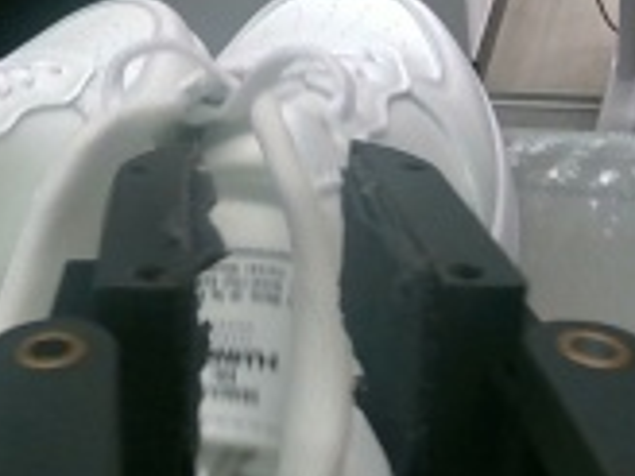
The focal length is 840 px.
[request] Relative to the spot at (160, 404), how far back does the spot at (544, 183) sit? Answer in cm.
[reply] Roughly 20 cm.
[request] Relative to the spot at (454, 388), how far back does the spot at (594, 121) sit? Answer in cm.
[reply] Roughly 156 cm.
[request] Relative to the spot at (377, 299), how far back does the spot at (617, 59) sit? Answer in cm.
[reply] Roughly 157 cm.
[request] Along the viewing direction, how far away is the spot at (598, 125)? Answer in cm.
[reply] Roughly 160 cm.
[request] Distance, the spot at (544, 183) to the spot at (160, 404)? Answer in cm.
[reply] Roughly 23 cm.
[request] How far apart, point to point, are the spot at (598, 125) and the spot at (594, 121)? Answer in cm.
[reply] Roughly 4 cm.
